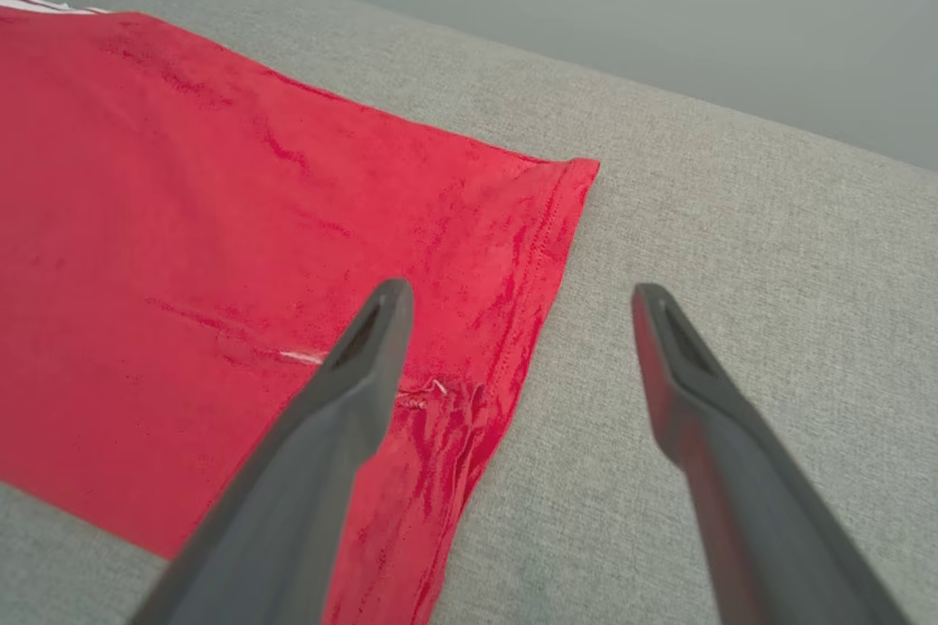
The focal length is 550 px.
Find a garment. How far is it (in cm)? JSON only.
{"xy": [180, 204], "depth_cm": 27.6}
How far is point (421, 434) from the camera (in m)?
0.23
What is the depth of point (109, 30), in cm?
30.3
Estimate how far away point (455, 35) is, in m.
0.39
